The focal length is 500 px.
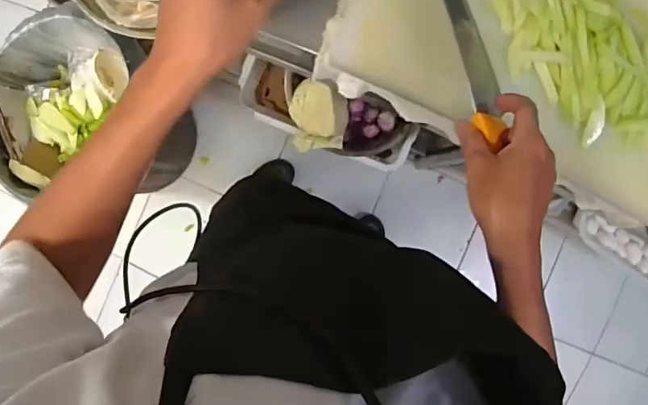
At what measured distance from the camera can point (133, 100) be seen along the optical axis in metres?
0.313

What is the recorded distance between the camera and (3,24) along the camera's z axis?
1.393m

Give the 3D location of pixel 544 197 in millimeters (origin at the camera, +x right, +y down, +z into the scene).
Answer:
(188, 0, 388)

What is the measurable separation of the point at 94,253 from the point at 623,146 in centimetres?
55.2

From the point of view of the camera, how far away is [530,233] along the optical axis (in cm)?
37.5

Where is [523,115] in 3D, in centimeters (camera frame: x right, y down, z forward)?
(17.6, -6.9, 39.8)

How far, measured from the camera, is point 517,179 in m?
0.371

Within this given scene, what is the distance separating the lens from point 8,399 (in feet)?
0.512

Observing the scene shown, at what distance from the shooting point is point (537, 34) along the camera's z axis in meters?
0.482

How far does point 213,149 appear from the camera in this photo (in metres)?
1.370

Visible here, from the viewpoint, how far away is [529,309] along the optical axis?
36.3cm

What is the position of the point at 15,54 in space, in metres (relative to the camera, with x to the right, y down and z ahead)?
(-0.619, -0.300, 0.829)

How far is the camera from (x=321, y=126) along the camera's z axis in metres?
1.016

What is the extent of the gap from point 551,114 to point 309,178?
0.915 metres
